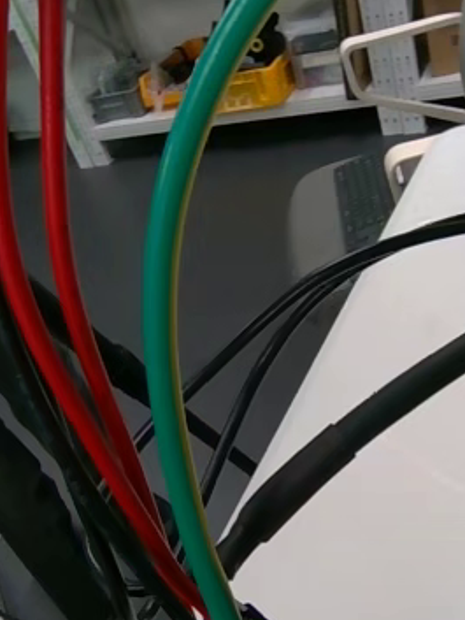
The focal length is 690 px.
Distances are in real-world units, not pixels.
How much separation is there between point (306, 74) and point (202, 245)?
83.0 centimetres

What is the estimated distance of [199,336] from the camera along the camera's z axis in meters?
1.973

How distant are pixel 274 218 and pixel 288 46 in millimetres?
723

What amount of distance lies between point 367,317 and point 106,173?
2869mm

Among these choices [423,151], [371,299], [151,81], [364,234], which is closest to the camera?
[371,299]

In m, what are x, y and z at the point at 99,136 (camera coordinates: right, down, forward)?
(-0.592, -0.770, 3.258)

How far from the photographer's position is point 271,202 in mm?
2525

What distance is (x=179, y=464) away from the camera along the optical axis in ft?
0.318

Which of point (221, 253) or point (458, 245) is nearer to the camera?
point (458, 245)

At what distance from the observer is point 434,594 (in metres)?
0.349

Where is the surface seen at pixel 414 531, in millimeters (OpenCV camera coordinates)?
(107, 130, 386)

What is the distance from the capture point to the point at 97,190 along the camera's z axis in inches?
123.31

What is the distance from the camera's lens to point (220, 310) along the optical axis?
6.715ft

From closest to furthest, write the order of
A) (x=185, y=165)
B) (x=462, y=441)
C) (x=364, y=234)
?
(x=185, y=165)
(x=462, y=441)
(x=364, y=234)

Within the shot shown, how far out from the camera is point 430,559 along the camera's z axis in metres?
0.367

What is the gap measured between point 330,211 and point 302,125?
1.831 meters

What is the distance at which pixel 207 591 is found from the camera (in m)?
0.093

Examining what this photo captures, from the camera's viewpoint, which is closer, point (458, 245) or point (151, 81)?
point (458, 245)

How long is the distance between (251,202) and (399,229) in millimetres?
1923

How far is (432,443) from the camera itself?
1.437 ft

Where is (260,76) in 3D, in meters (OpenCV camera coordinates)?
(0.110, -0.861, 2.676)

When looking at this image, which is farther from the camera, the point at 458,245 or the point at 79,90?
the point at 79,90

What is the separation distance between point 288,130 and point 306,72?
357 mm
